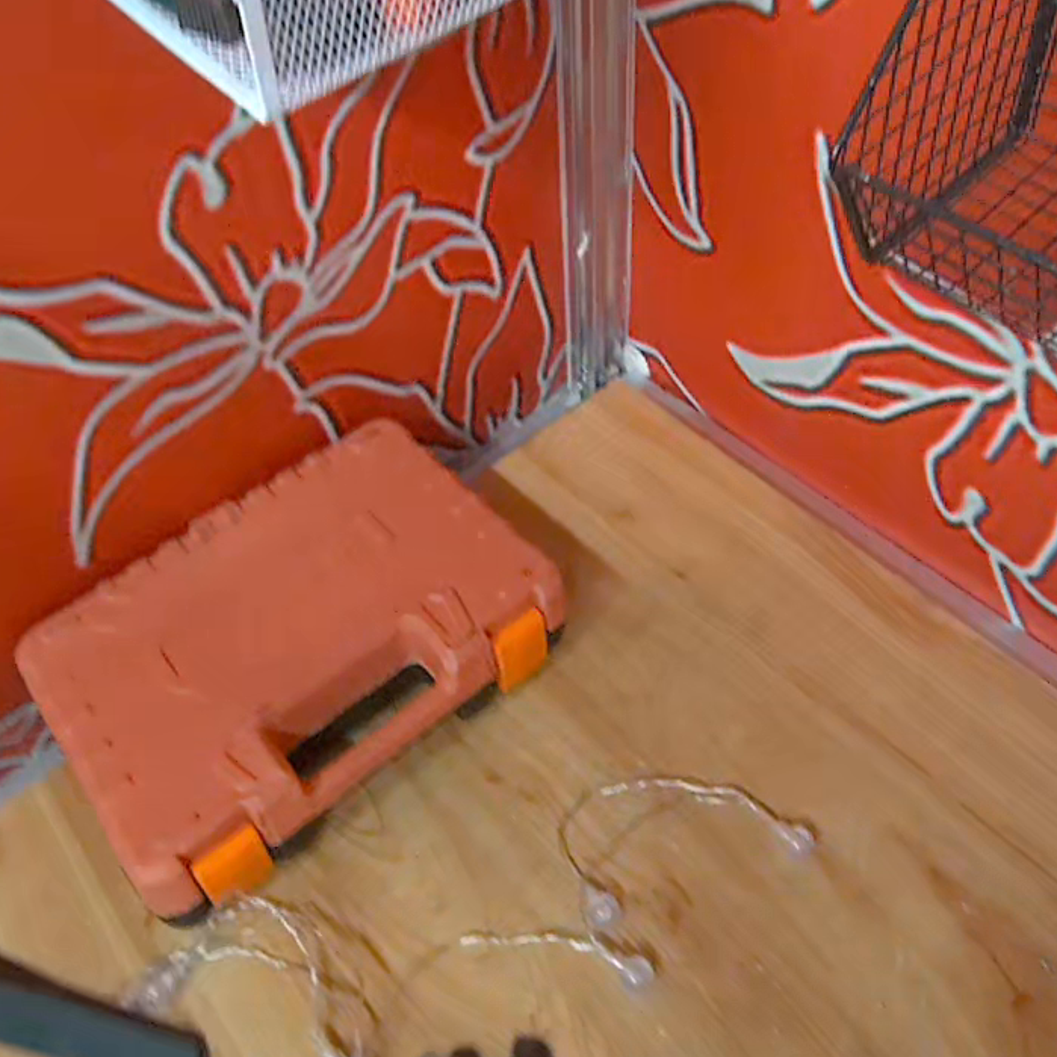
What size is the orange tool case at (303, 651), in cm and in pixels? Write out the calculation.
Real size ≈ 26.0 cm
Opposite edges: (88, 794), (501, 522)
Size in the image = √((501 - 88)² + (794 - 522)²) = 495 px
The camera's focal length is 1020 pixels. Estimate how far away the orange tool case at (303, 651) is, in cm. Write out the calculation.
Depth = focal length × real size / size in the image = 1020 × 26.0 / 495 = 53.6 cm
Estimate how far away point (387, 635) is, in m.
0.560
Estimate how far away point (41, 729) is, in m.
0.636
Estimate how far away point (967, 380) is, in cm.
56.1
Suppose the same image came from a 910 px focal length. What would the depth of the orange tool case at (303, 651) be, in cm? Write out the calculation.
Depth = focal length × real size / size in the image = 910 × 26.0 / 495 = 47.8 cm
